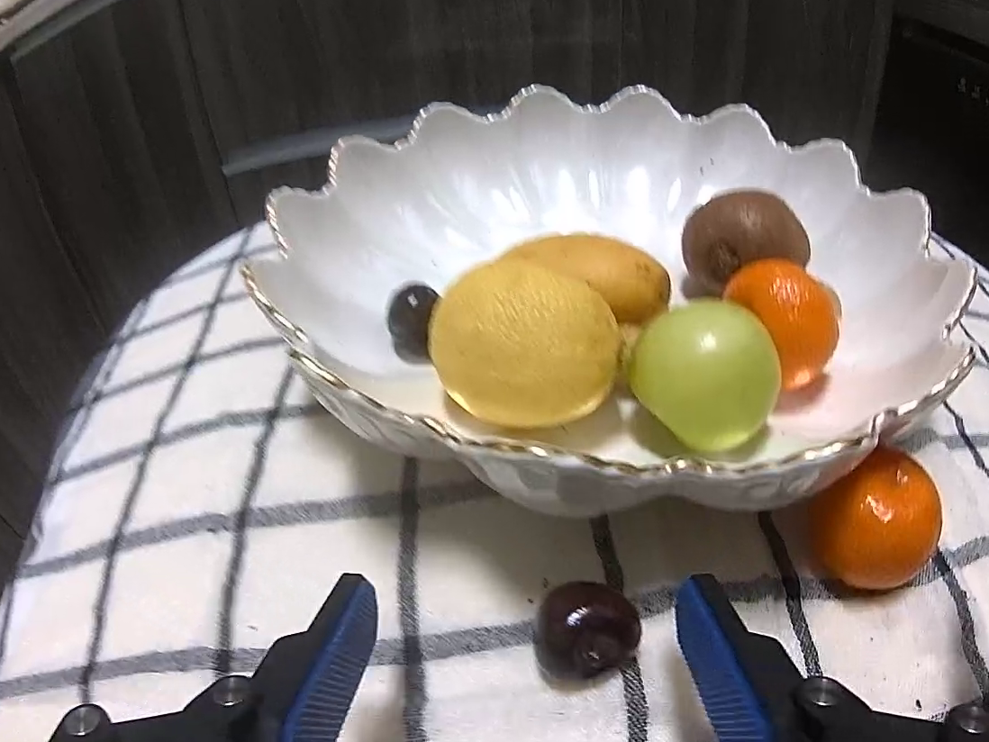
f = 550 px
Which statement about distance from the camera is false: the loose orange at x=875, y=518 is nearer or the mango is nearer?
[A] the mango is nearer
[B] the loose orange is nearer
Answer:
A
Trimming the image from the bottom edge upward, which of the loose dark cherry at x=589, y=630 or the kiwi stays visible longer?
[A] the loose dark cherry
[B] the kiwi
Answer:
B
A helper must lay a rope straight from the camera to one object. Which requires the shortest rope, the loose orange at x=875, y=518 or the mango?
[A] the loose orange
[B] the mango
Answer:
A
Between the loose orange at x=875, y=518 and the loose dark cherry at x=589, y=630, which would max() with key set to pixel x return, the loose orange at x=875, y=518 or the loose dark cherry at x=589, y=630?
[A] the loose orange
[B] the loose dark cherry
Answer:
A
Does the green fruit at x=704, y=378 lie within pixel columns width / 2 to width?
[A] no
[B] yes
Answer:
B
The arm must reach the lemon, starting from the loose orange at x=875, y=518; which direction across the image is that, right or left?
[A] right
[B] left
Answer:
B
